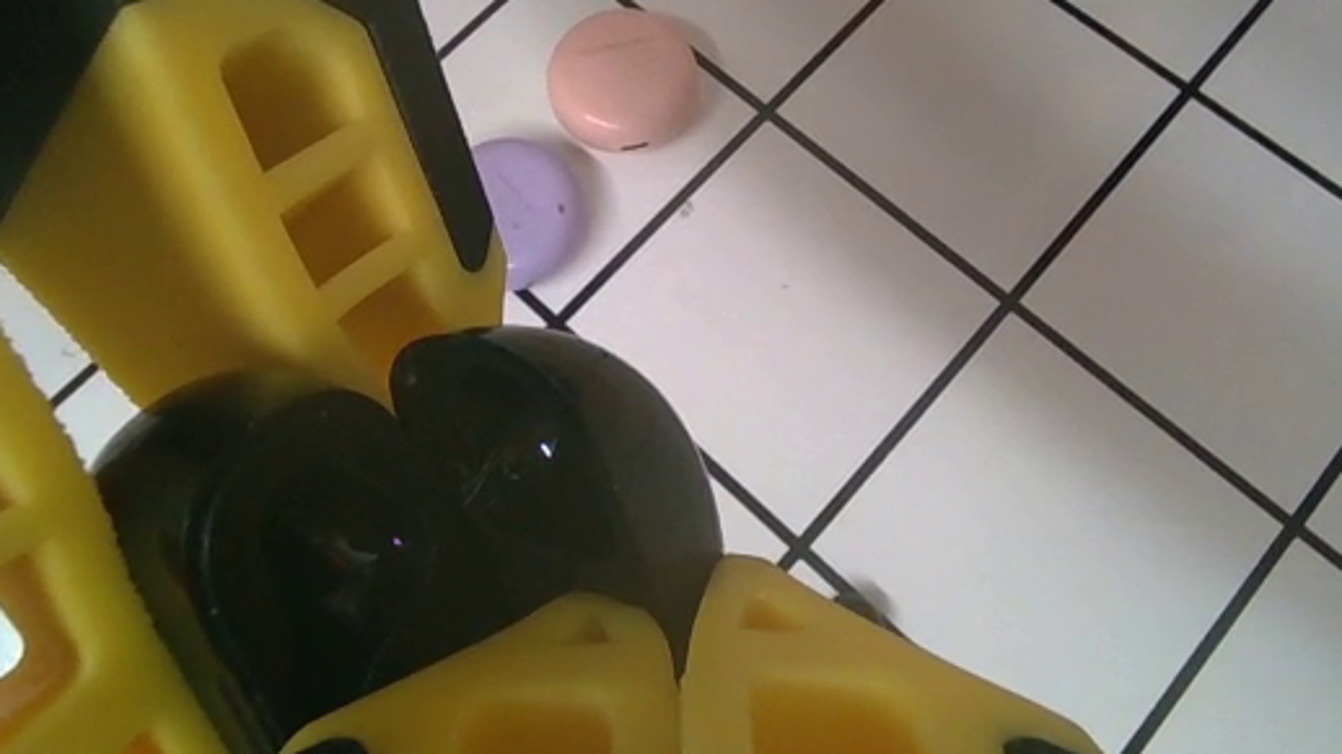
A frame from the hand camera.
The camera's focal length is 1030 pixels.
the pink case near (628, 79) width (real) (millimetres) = 50
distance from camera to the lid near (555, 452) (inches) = 3.2
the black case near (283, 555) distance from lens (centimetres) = 7.7
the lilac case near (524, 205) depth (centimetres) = 31.4
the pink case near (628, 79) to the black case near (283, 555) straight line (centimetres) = 26.5
